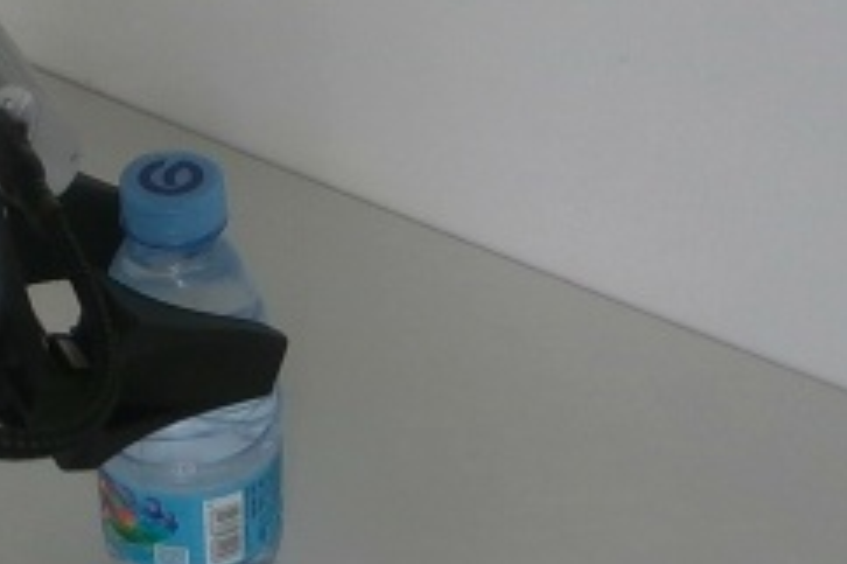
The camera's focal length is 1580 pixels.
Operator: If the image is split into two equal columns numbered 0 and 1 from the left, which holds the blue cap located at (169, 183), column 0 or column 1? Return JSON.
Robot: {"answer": "column 0"}
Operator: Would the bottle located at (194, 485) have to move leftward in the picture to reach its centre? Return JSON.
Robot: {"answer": "no"}
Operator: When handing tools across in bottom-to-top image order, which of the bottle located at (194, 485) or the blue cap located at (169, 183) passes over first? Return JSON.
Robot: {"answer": "the bottle"}
